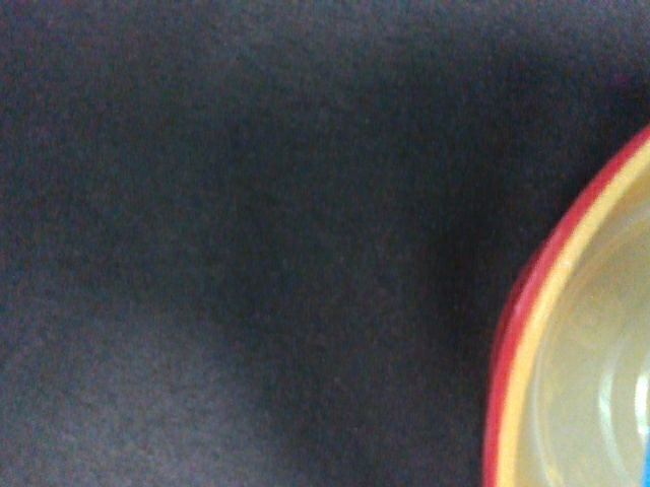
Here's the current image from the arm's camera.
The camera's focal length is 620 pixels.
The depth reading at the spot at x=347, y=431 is 0.13m.
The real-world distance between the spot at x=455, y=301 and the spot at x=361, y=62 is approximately 0.05m.
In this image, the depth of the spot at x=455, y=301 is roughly 0.13m.
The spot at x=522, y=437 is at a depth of 0.12m.
